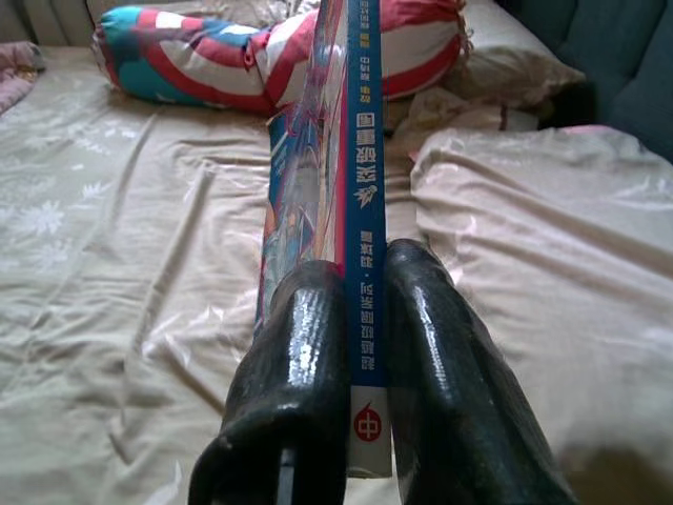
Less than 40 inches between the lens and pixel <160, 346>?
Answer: yes
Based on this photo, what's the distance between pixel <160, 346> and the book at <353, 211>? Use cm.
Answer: 46.8 centimeters
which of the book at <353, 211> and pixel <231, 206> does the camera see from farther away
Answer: pixel <231, 206>
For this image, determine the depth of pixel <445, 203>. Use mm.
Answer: 616 millimeters
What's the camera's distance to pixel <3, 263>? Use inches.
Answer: 24.0 inches
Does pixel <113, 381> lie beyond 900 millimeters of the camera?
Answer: no
